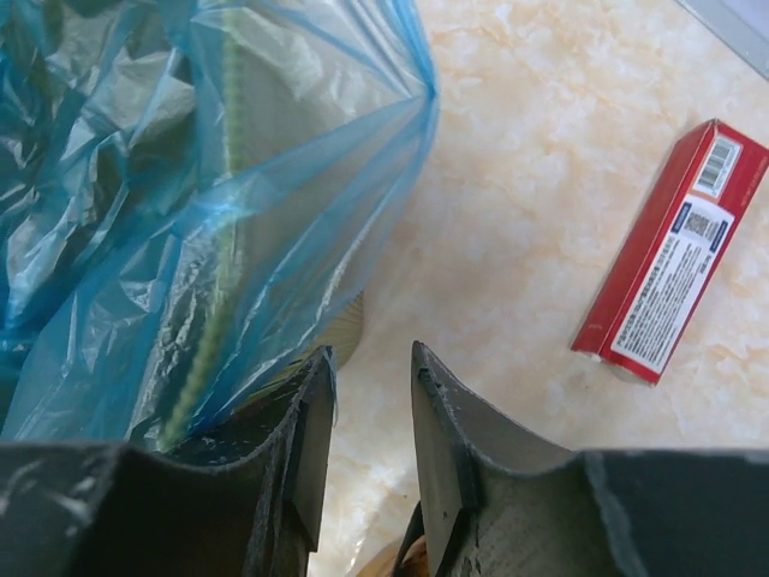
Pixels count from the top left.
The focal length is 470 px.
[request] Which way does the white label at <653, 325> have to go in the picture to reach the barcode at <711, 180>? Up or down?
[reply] up
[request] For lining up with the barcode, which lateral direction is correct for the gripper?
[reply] right
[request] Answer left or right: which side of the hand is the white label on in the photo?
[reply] right
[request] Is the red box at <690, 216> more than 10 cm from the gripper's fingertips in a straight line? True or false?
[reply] True
